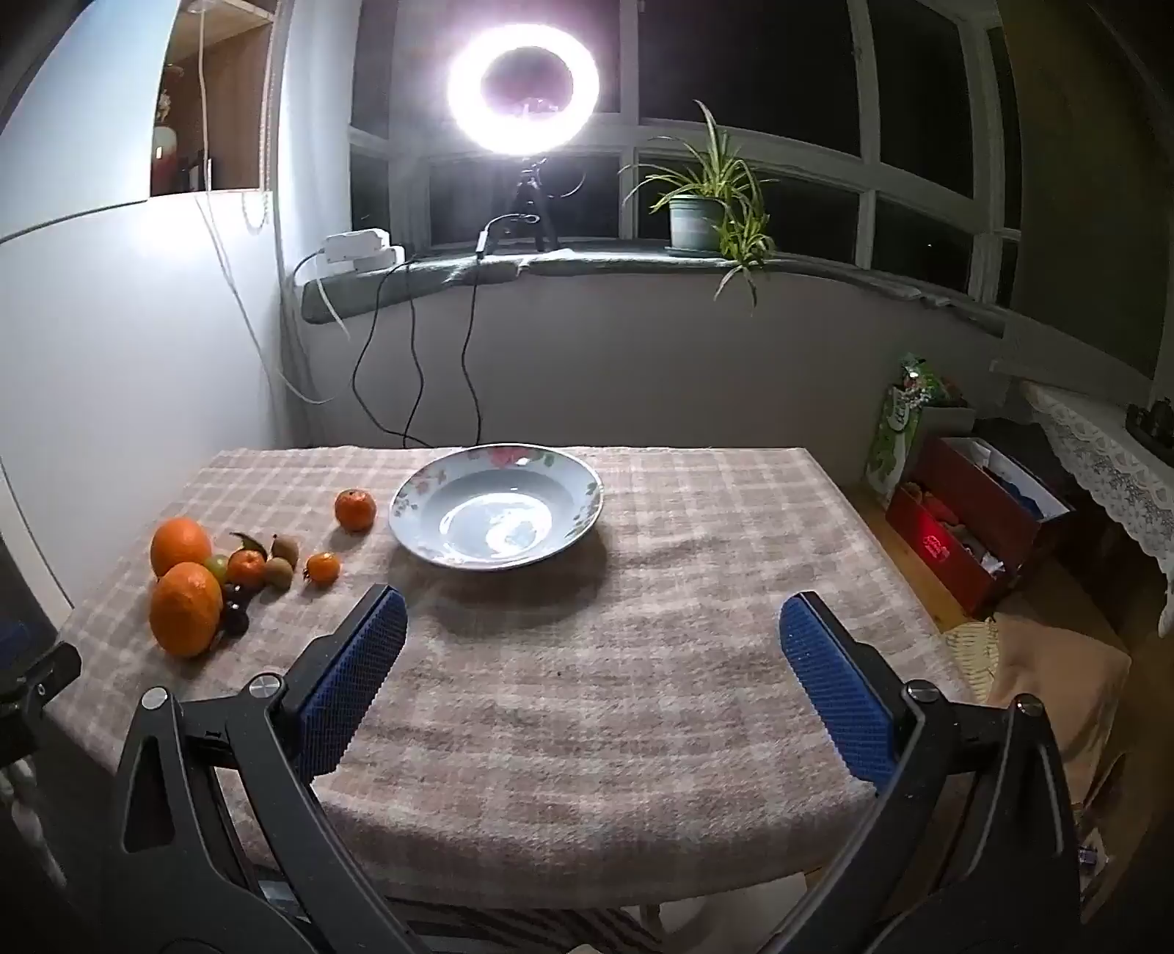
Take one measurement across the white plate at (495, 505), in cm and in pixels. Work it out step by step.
True span ≈ 17.6 cm
Edge pixels: (389, 519), (602, 495)
Apparent span = sqrt((602 - 389)^2 + (519 - 495)^2) = 214 px
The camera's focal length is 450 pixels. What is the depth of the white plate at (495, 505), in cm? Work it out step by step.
Distance = focal length * true span / apparent span = 450 * 17.6 / 214 = 37.0 cm
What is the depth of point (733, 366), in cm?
76.0
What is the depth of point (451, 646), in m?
0.27
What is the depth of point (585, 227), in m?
1.36
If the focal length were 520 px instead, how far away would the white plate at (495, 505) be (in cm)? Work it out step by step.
Distance = focal length * true span / apparent span = 520 * 17.6 / 214 = 42.8 cm
